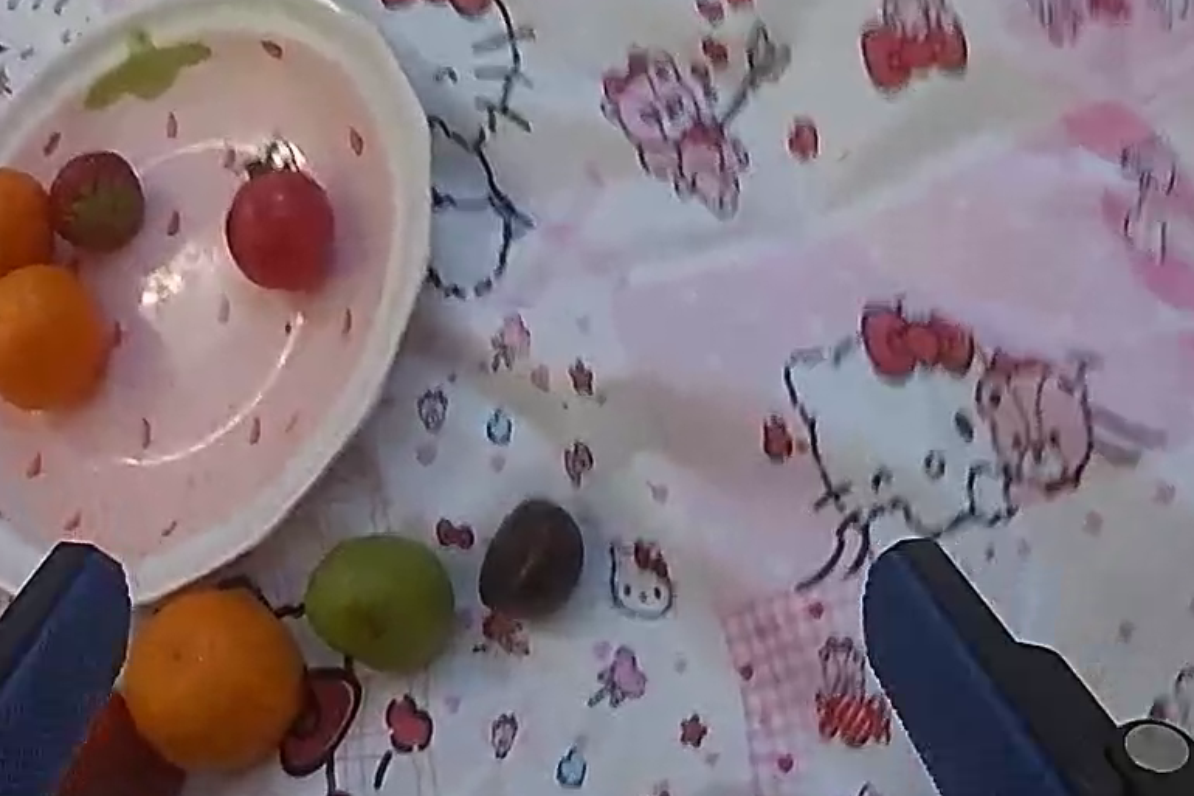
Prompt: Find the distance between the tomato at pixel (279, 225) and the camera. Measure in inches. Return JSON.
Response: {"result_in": 9.9}

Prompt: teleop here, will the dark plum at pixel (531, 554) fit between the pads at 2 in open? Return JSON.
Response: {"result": true}

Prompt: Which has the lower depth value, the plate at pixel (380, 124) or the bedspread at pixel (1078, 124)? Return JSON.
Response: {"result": "bedspread"}

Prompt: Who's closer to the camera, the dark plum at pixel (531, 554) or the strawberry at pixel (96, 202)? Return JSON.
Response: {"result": "dark plum"}

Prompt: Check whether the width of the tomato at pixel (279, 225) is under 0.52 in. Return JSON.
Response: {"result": false}

